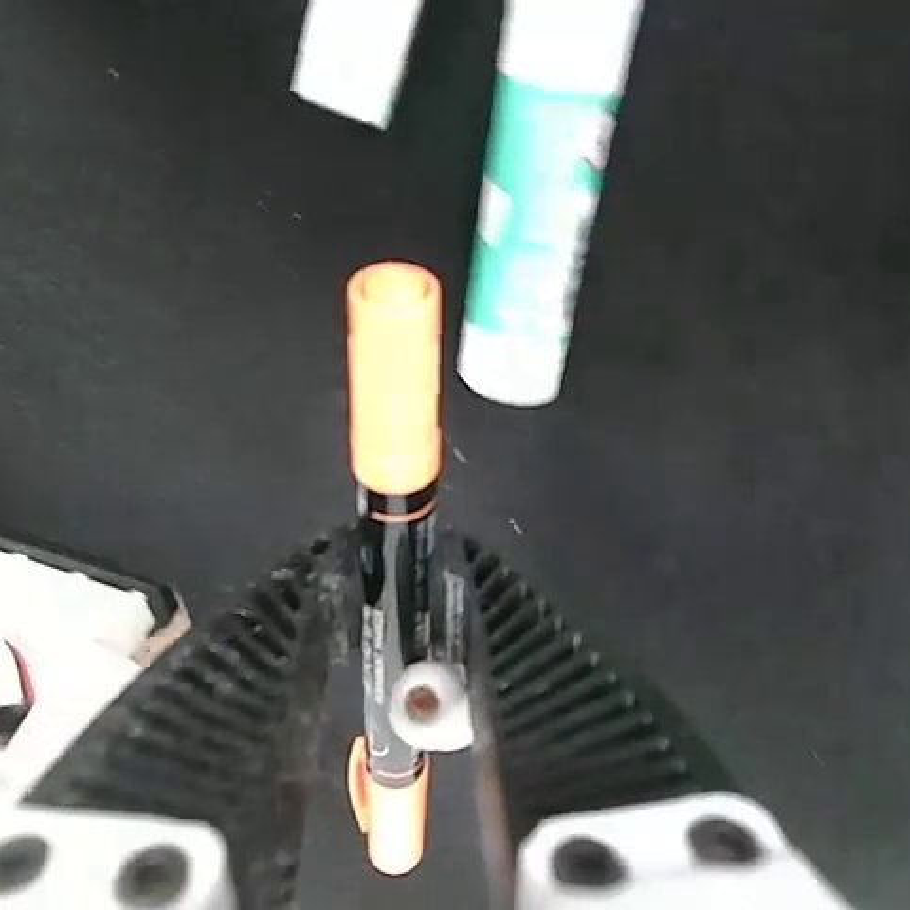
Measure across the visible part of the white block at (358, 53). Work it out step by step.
Actual size ≈ 1.8 cm
Edge pixels: (300, 38), (404, 66)
Size in the image = √((404 - 300)² + (66 - 38)²) = 108 px
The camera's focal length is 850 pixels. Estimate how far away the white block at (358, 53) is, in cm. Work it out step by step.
Distance = focal length × actual size / size in the image = 850 × 1.8 / 108 = 14.2 cm
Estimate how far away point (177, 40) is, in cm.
16.1
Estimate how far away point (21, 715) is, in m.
0.237
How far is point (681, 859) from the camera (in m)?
0.075
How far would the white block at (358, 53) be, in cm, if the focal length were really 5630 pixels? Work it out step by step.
Distance = focal length × actual size / size in the image = 5630 × 1.8 / 108 = 93.8 cm
